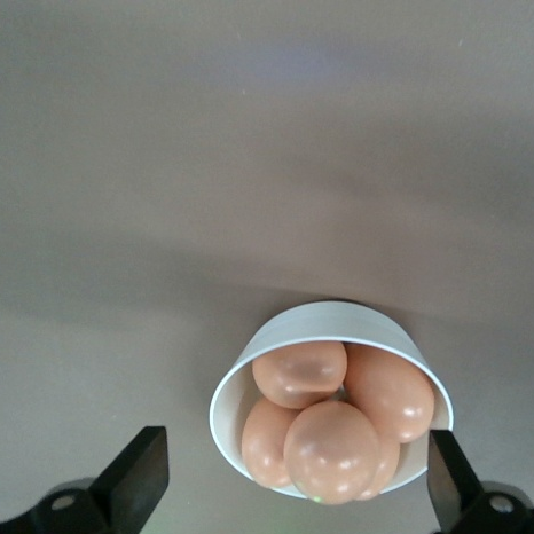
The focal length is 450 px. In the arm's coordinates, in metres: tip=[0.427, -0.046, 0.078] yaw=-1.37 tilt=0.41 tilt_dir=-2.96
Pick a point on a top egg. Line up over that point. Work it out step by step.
Top egg: pixel (331, 449)
Going straight down, the gripper lands at: (306, 370)
Offset right in the picture ~ 0.010 m
Offset up in the picture ~ -0.019 m
Picture right, in the arm's axes = (cos(yaw), sin(yaw)) = (cos(-1.37), sin(-1.37)) = (0.199, -0.980)
Picture up, in the arm's axes = (-sin(yaw), cos(yaw)) = (0.980, 0.199)
Move = offset right * picture right + offset up * picture up = 0.010 * (0.199, -0.980) + (-0.019) * (0.980, 0.199) = (-0.017, -0.014) m
Goal = tip + move = (0.427, -0.046) + (-0.017, -0.014) = (0.410, -0.060) m
Distance to move = sqrt((-0.017)**2 + (-0.014)**2) = 0.022 m
Lined up to begin with (within 0.02 m)? 0.022 >= 0.02, so no
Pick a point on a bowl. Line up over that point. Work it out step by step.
Bowl: pixel (305, 327)
Going straight down, the gripper lands at: (306, 370)
Offset right in the picture ~ 0.000 m
Offset up in the picture ~ 0.014 m
Picture right, in the arm's axes = (cos(yaw), sin(yaw)) = (cos(-1.37), sin(-1.37)) = (0.199, -0.980)
Picture up, in the arm's axes = (-sin(yaw), cos(yaw)) = (0.980, 0.199)
Move = offset right * picture right + offset up * picture up = 0.000 * (0.199, -0.980) + 0.014 * (0.980, 0.199) = (0.014, 0.003) m
Goal = tip + move = (0.427, -0.046) + (0.014, 0.003) = (0.441, -0.043) m
Distance to move = sqrt(0.014**2 + 0.003**2) = 0.014 m
Lined up to begin with (within 0.02 m)? 0.014 < 0.02, so yes
